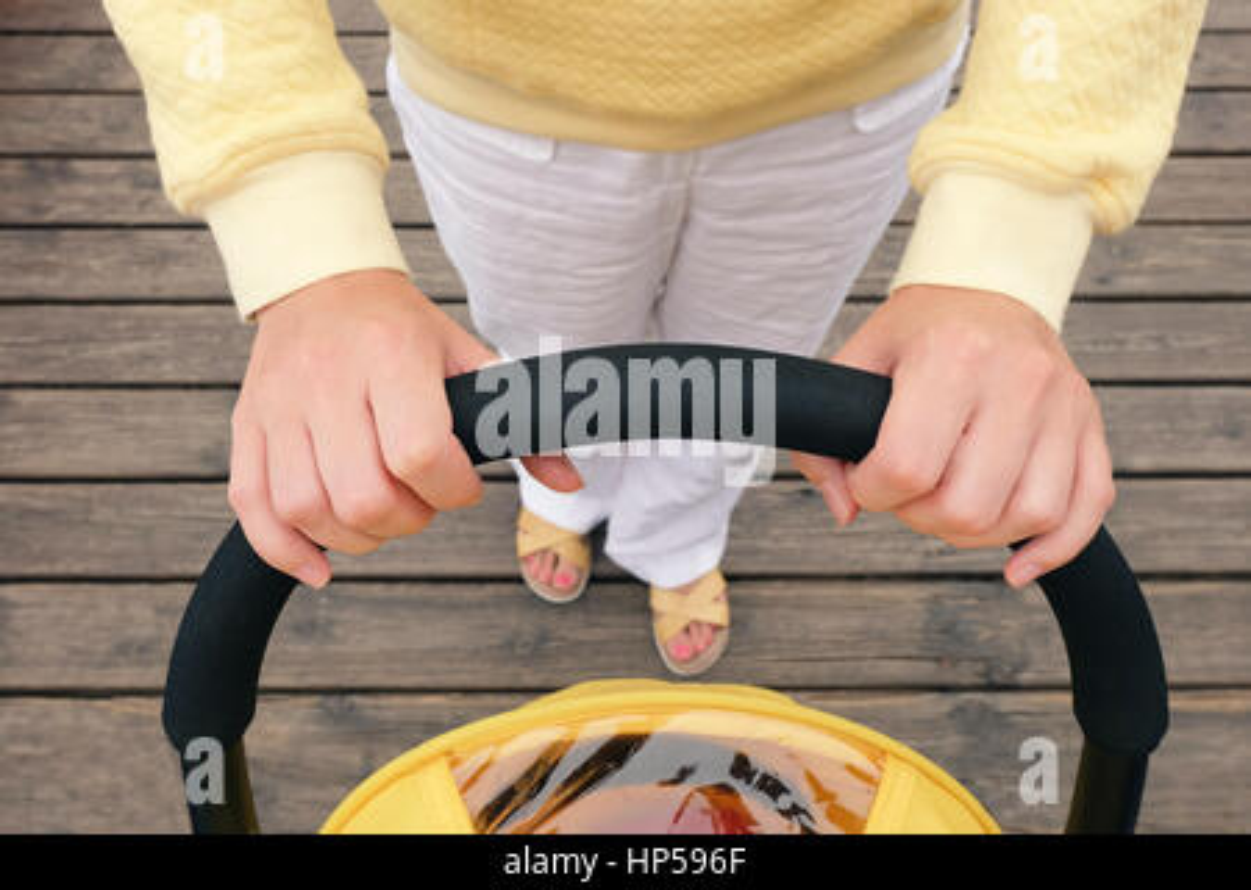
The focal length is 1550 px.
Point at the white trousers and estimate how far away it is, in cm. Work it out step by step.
Location: (663, 271)
Edge pixels: (507, 354), (957, 65)
Apparent size = √((957 - 507)² + (354 - 65)²) = 535 px
True size ≈ 37.3 cm
Distance from the camera = focal length × true size / apparent size = 1550 × 37.3 / 535 = 108.1 cm
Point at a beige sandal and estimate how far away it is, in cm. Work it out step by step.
Location: (685, 613)
Edge pixels: (676, 674), (710, 571)
Apparent size = √((710 - 676)² + (674 - 571)²) = 108 px
True size ≈ 11.2 cm
Distance from the camera = focal length × true size / apparent size = 1550 × 11.2 / 108 = 160.7 cm
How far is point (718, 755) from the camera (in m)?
0.862
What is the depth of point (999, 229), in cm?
79.1
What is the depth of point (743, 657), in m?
1.636
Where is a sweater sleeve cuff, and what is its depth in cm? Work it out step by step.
Location: (301, 226)
Edge pixels: (221, 251), (382, 198)
Apparent size = √((382 - 221)² + (251 - 198)²) = 169 px
True size ≈ 8.8 cm
Distance from the camera = focal length × true size / apparent size = 1550 × 8.8 / 169 = 80.7 cm
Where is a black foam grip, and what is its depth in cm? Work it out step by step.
Location: (799, 421)
Edge pixels: (232, 529), (1116, 546)
Apparent size = √((1116 - 232)² + (546 - 529)²) = 884 px
True size ≈ 41.0 cm
Distance from the camera = focal length × true size / apparent size = 1550 × 41.0 / 884 = 71.9 cm
